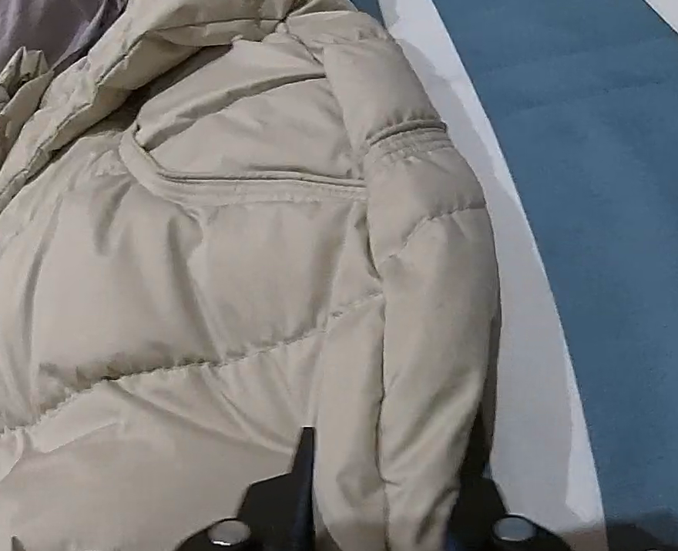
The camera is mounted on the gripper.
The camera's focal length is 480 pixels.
- far object the surface at <22, 428> vs the surface at <109, 147>: the surface at <109, 147>
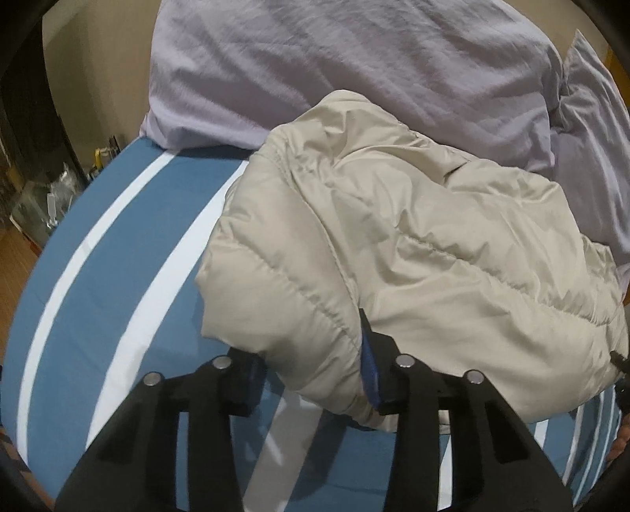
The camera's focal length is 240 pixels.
- far object the surface at <442, 116> vs the surface at <339, 375>: the surface at <442, 116>
